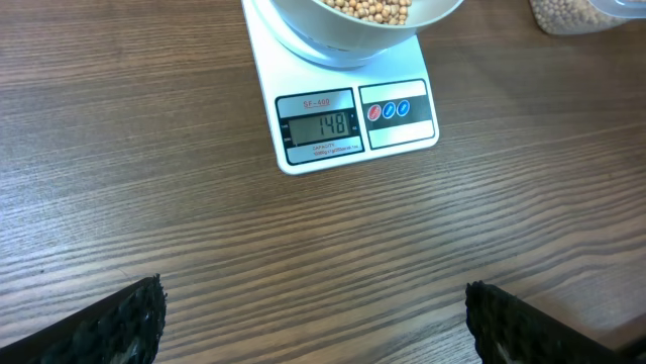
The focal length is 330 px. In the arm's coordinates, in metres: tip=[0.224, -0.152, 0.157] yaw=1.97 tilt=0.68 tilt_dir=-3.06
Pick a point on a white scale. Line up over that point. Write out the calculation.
White scale: pixel (350, 107)
Going straight down, the gripper lands at: (269, 264)
Gap right in the image ≈ 0.061 m
Gap up in the image ≈ 0.129 m
Image right, in the arm's axes = (cos(yaw), sin(yaw)) = (cos(1.97), sin(1.97)) = (-0.389, 0.921)
Image up, in the arm's axes = (-sin(yaw), cos(yaw)) = (-0.921, -0.389)
Move = gap right · image right + gap up · image up = 0.061 · (-0.389, 0.921) + 0.129 · (-0.921, -0.389) = (-0.143, 0.006) m
New position = tip + move = (0.224, -0.152) + (-0.143, 0.006) = (0.081, -0.146) m
Distance to move = √((-0.143)² + 0.006²) = 0.143 m
Already lined up (within 0.02 m)? 0.143 ≥ 0.02, so no
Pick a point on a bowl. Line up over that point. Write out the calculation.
Bowl: pixel (335, 29)
Going straight down, the gripper lands at: (269, 264)
Gap right in the image ≈ 0.028 m
Gap up in the image ≈ 0.149 m
Image right, in the arm's axes = (cos(yaw), sin(yaw)) = (cos(1.97), sin(1.97)) = (-0.389, 0.921)
Image up, in the arm's axes = (-sin(yaw), cos(yaw)) = (-0.921, -0.389)
Move = gap right · image right + gap up · image up = 0.028 · (-0.389, 0.921) + 0.149 · (-0.921, -0.389) = (-0.148, -0.032) m
New position = tip + move = (0.224, -0.152) + (-0.148, -0.032) = (0.076, -0.184) m
Distance to move = √((-0.148)² + (-0.032)²) = 0.151 m
Already lined up (within 0.02 m)? 0.151 ≥ 0.02, so no
